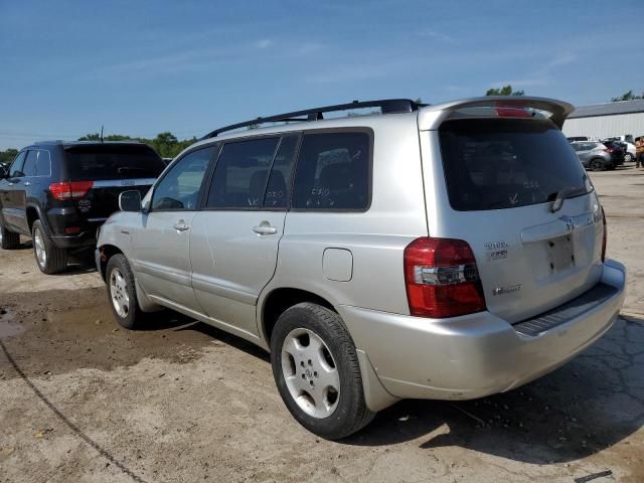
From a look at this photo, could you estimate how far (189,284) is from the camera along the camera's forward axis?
409cm

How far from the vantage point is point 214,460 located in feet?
9.65

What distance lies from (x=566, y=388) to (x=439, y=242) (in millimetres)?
1881

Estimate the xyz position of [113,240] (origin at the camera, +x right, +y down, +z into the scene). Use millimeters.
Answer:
(-1996, -5, 5164)

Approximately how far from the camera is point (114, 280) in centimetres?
531

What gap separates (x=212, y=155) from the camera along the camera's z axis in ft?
13.3

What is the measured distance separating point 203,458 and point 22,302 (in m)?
4.56

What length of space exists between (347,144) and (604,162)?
95.4 feet

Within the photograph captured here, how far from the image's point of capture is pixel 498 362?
2447 millimetres

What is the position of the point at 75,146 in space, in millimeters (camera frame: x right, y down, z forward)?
(-3346, -1293, 7348)

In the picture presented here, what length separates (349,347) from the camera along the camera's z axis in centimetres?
280

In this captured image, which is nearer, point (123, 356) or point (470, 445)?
point (470, 445)

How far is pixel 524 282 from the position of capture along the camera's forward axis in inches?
103

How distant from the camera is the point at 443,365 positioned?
8.04ft

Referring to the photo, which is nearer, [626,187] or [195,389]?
[195,389]

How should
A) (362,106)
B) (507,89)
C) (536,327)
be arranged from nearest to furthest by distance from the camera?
(536,327), (362,106), (507,89)

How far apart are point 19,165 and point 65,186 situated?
2268mm

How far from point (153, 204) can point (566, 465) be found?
3583mm

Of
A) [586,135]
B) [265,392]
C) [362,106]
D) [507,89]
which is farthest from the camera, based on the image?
[507,89]

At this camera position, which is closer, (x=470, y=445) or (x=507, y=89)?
(x=470, y=445)

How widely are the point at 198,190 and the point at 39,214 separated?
449 cm

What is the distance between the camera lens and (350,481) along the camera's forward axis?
106 inches

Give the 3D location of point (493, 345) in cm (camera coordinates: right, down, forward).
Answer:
(77, 47, 242)
